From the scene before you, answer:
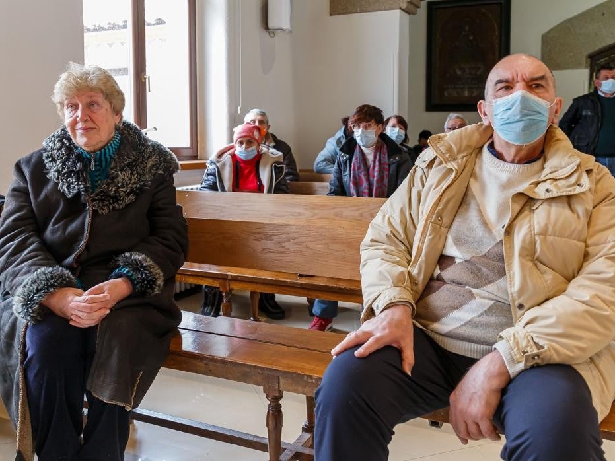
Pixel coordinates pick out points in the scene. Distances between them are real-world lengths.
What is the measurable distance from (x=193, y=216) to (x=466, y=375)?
1.67m

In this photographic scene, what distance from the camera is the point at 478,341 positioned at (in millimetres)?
1711

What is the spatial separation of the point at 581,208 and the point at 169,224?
47.6 inches

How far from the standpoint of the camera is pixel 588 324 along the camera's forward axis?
5.05 ft

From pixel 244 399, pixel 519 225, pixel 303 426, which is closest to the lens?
pixel 519 225

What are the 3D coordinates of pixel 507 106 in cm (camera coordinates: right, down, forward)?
(51, -32, 182)

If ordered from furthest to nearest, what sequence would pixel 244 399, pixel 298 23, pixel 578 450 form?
pixel 298 23 → pixel 244 399 → pixel 578 450

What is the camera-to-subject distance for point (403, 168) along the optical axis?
159 inches

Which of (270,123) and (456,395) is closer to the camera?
(456,395)

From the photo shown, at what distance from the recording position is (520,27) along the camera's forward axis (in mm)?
8461

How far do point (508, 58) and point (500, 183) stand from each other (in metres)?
0.36

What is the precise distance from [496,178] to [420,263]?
30 centimetres

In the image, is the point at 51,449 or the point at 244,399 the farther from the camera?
the point at 244,399

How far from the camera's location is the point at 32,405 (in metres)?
1.91

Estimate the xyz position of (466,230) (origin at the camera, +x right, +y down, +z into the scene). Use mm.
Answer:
(404, -1, 1801)

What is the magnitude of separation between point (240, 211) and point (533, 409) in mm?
1980

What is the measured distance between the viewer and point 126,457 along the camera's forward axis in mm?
2402

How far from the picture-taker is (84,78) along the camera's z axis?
2.16 m

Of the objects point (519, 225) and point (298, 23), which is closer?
point (519, 225)

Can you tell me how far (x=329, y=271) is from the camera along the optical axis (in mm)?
2437

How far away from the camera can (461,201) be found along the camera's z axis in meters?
1.84

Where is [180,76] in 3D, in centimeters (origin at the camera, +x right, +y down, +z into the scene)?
(-100, -120, 542)

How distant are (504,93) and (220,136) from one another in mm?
3818
